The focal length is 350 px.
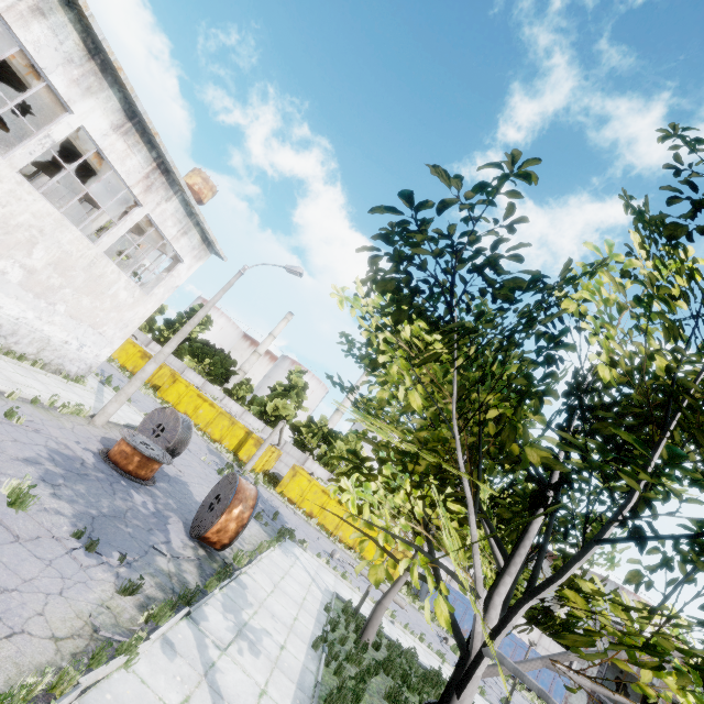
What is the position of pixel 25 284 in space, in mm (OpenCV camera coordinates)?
(-12176, -2525, 13141)

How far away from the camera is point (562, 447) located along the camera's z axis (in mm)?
2643

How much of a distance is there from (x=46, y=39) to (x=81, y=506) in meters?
12.9

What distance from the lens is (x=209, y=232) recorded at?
744 inches

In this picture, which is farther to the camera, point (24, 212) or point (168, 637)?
point (24, 212)

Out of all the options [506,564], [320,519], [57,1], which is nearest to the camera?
[506,564]

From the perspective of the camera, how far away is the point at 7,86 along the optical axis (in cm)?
1984

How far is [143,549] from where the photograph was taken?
26.6 feet

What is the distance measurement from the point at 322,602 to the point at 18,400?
40.1ft

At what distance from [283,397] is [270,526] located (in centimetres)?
2527

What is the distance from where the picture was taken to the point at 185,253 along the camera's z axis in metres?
18.8

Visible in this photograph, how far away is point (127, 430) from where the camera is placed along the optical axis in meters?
12.2

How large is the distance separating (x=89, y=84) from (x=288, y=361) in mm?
62164

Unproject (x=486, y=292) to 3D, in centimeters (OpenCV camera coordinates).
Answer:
(124, -55, 324)

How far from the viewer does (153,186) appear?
15266mm

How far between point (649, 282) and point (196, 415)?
3340 centimetres

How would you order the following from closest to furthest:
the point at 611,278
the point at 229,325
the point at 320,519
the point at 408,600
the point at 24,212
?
the point at 611,278 < the point at 24,212 < the point at 408,600 < the point at 320,519 < the point at 229,325

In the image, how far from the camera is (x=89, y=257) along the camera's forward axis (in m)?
14.6

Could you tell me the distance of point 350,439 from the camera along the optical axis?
3934 centimetres

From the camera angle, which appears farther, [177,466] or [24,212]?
[177,466]

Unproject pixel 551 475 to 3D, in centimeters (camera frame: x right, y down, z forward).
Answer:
(259, 160, 456)

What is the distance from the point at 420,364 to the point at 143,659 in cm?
653

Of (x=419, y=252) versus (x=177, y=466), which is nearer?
(x=419, y=252)
